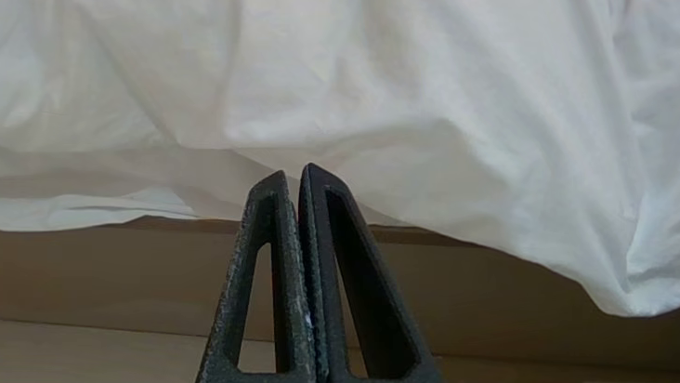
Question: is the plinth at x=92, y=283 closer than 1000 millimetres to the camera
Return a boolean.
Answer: true

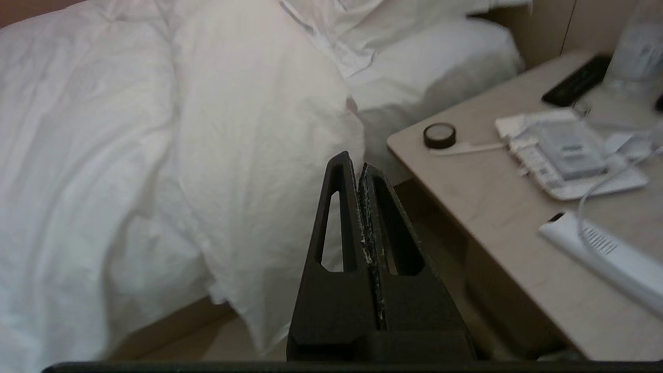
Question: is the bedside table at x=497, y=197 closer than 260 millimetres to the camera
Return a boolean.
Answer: false

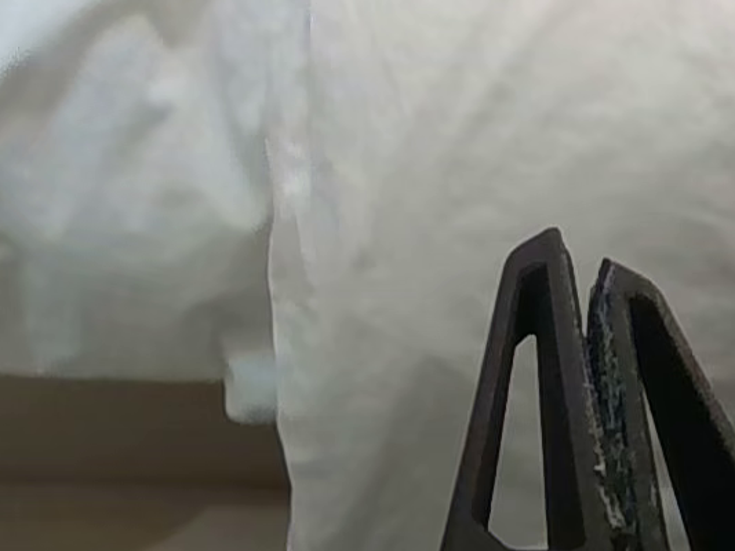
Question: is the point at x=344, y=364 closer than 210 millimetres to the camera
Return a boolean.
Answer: false

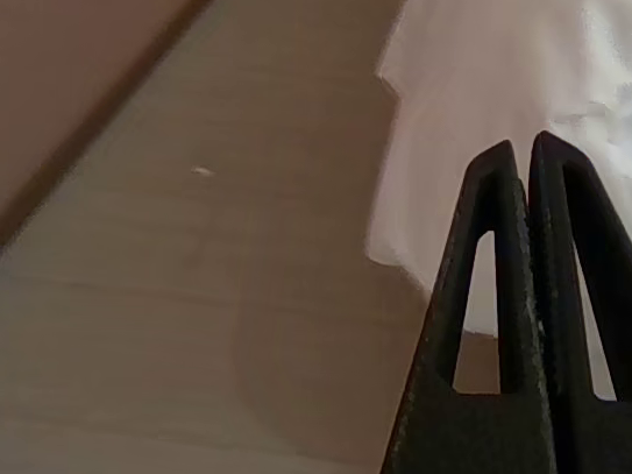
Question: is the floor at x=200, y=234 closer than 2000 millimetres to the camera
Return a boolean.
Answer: true

